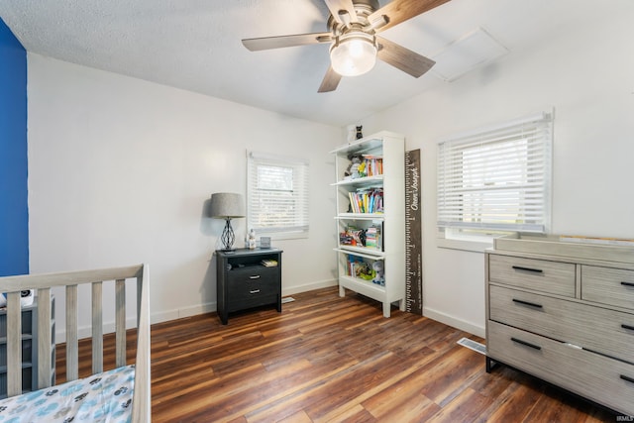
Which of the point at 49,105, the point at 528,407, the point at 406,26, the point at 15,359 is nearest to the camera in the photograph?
the point at 15,359

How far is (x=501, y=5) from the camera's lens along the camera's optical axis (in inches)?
64.0

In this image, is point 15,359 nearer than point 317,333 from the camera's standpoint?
Yes

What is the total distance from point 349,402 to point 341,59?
2083 mm

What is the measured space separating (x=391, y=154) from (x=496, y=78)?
3.63ft

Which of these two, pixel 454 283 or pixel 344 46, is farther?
pixel 454 283

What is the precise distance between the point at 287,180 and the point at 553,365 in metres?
3.05

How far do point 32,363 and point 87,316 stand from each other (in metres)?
1.29

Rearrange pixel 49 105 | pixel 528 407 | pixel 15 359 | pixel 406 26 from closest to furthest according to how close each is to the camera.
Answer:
pixel 15 359 < pixel 528 407 < pixel 406 26 < pixel 49 105

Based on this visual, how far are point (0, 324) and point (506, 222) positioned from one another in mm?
3421

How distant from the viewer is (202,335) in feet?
7.88

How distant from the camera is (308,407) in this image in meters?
1.52

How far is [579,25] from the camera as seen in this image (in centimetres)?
180

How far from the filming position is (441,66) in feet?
7.54

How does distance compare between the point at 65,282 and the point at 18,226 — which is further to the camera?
the point at 18,226

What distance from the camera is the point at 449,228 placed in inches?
104

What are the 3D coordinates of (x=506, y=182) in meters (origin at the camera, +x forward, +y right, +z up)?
(2.18, 1.64, 0.25)

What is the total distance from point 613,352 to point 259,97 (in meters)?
3.48

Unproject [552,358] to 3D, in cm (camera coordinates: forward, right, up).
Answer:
(155, 145, -90)

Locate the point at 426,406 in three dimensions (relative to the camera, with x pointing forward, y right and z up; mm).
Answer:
(1521, 661, -1179)

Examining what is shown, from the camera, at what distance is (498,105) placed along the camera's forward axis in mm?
2230

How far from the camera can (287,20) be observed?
1.74 meters

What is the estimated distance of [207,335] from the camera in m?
2.40
